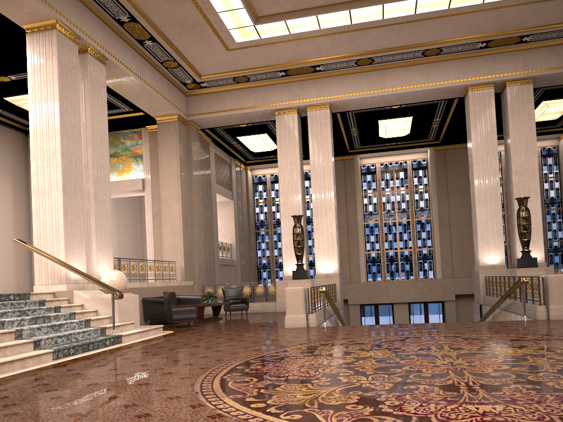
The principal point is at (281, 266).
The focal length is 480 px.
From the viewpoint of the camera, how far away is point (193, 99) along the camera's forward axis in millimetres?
15735

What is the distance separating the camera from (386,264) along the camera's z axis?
21.7 m

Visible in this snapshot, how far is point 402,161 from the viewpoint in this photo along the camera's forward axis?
21649 millimetres

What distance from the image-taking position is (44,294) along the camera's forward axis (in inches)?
364

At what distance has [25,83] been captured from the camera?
1282 cm

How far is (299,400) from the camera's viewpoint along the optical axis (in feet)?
12.5

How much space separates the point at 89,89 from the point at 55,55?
111 centimetres

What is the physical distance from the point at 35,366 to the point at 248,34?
980 cm

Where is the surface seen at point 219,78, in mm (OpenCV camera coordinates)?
(-1910, -5749, 14826)

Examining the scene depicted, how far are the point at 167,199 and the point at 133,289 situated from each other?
430 cm

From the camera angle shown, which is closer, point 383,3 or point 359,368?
point 359,368

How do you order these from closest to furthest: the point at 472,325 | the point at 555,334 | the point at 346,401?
1. the point at 346,401
2. the point at 555,334
3. the point at 472,325

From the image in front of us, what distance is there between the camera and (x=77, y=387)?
477 cm

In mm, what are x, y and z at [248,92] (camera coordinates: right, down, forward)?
(-1037, -5517, 15350)

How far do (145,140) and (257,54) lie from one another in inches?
199

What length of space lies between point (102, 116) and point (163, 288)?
476 centimetres

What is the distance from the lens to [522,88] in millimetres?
13821

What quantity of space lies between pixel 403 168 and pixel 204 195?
9529mm

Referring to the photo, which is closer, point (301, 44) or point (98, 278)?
point (98, 278)

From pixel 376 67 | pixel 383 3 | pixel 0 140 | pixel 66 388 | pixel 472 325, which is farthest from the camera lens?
pixel 0 140

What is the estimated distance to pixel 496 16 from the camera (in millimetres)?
12161

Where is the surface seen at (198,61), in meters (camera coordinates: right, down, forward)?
(-2.37, -5.84, 13.77)

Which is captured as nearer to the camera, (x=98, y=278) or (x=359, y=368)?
(x=359, y=368)
